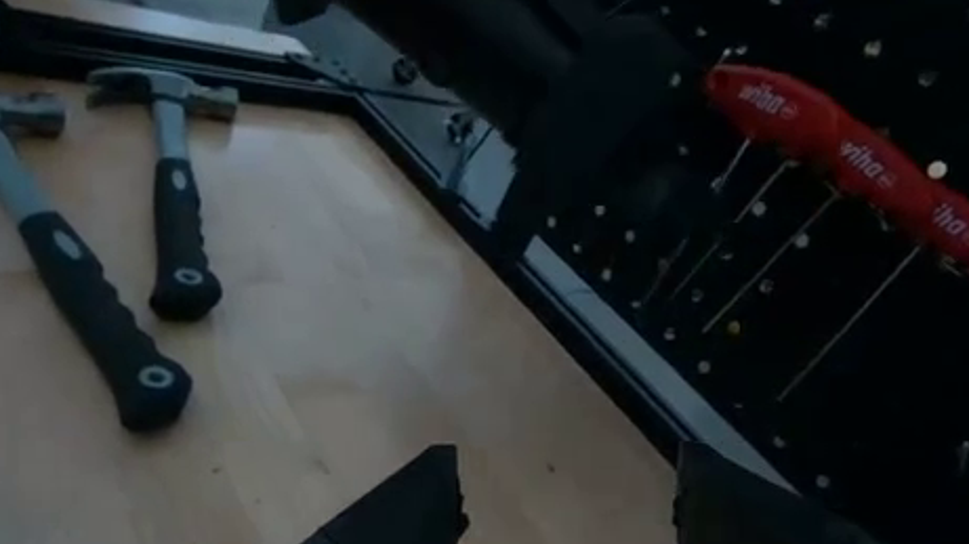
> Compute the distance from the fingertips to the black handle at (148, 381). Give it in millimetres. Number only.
246
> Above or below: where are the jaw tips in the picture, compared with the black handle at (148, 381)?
below
